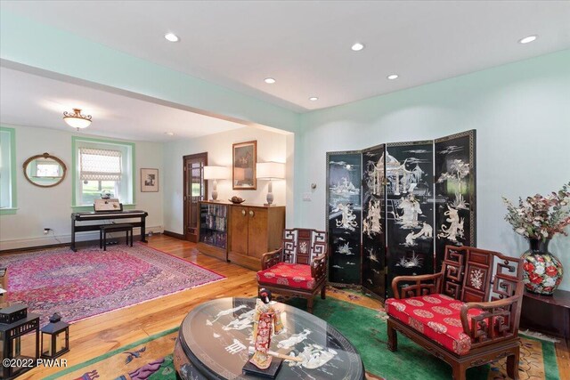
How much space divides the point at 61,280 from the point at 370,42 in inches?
196

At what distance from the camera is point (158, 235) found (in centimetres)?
739

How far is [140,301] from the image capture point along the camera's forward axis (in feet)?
10.5

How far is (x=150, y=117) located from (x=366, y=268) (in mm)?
4396

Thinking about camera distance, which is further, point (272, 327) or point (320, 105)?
point (320, 105)

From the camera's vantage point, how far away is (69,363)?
2.07m

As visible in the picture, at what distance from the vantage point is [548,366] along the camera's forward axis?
6.67 feet

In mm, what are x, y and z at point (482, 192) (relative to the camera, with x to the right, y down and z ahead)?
(2106, 29, 2797)

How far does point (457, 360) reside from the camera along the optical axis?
171 centimetres

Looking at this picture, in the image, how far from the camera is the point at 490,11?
185 centimetres

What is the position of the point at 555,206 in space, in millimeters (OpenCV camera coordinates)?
(2378, 141, 2305)

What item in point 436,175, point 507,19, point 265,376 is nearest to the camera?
point 265,376

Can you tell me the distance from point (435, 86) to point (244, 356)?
3374 millimetres

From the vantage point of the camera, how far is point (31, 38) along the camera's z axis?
1.98m

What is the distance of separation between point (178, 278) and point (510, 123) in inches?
180

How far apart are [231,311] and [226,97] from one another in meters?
2.47

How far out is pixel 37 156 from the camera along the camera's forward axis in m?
5.69

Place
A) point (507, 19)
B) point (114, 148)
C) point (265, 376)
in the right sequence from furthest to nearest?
point (114, 148) > point (507, 19) > point (265, 376)

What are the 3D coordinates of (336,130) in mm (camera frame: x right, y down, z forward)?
(776, -904, 3971)

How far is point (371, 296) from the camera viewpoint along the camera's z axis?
3428 millimetres

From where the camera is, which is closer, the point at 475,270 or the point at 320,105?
the point at 475,270

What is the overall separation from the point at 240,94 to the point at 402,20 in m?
2.09

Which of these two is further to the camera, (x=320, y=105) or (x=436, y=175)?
(x=320, y=105)
